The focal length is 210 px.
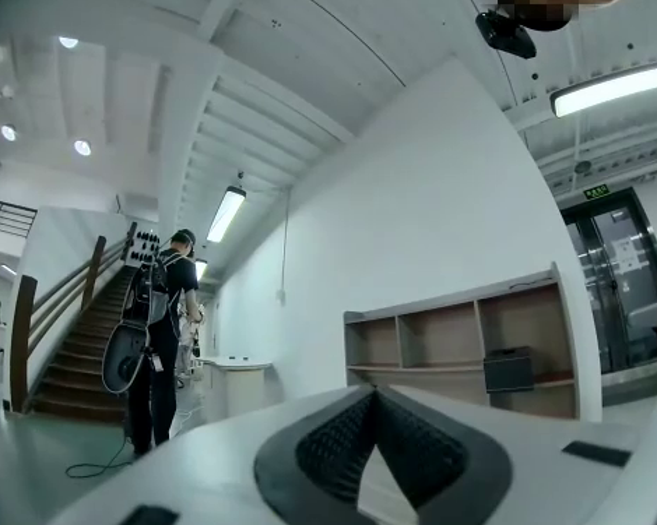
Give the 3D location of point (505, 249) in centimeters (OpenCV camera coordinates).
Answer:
(63.4, -6.0, 59.8)

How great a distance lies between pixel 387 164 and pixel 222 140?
64.33 inches

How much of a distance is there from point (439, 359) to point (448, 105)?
1350 millimetres

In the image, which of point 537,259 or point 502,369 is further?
point 537,259

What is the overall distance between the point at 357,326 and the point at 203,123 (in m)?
2.141

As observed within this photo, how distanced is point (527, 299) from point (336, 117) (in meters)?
1.705

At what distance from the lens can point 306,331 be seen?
153.6cm

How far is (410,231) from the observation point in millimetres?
978

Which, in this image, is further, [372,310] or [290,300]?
[290,300]

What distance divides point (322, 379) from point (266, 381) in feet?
3.279

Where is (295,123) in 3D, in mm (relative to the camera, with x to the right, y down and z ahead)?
(-329, -1239, 1741)

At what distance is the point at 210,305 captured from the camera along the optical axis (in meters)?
4.630

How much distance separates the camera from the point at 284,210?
7.914 feet

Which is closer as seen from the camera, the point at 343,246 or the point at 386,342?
the point at 386,342

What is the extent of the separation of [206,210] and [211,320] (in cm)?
292.3

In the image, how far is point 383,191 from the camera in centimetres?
119.4

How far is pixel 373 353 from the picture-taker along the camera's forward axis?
98.0 centimetres

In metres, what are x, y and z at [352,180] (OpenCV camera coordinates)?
(0.163, -0.595, 1.476)

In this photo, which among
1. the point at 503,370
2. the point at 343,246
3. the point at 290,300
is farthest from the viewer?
the point at 290,300

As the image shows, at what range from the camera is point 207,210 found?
9.330 ft

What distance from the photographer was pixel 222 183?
94.92 inches

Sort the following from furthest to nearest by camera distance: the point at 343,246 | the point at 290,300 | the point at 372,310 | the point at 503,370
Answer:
the point at 290,300 → the point at 343,246 → the point at 372,310 → the point at 503,370

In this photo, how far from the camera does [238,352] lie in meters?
2.841
